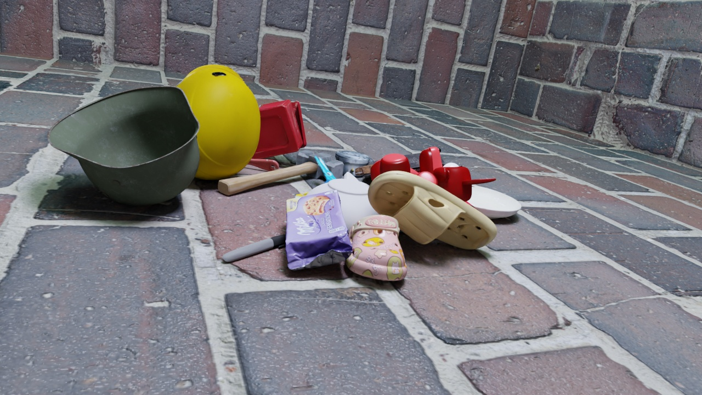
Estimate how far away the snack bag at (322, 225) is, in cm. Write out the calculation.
Opposite edges: (320, 192), (319, 266)
Real span parallel to the image plane: about 11.8 cm
Apparent span = sqrt((320 - 319)^2 + (266 - 192)^2) = 74 px
Focal length: about 500 px
Distance from the camera = focal length * real span / apparent span = 500 * 11.8 / 74 = 79.7 cm
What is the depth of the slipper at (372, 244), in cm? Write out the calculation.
Opposite edges: (377, 214), (377, 279)
Real span parallel to the image plane: about 10.3 cm
Apparent span = 279 - 214 = 65 px
Distance from the camera = focal length * real span / apparent span = 500 * 10.3 / 65 = 79.2 cm
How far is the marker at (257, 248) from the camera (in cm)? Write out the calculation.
Opposite edges: (221, 259), (285, 239)
Real span parallel to the image plane: about 10.2 cm
Apparent span = sqrt((285 - 221)^2 + (259 - 239)^2) = 67 px
Distance from the camera = focal length * real span / apparent span = 500 * 10.2 / 67 = 76.1 cm
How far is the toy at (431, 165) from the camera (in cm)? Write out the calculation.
Opposite edges: (384, 156), (492, 181)
Real span parallel to the image plane: about 20.5 cm
Apparent span = sqrt((492 - 384)^2 + (181 - 156)^2) = 111 px
Distance from the camera = focal length * real span / apparent span = 500 * 20.5 / 111 = 92.3 cm
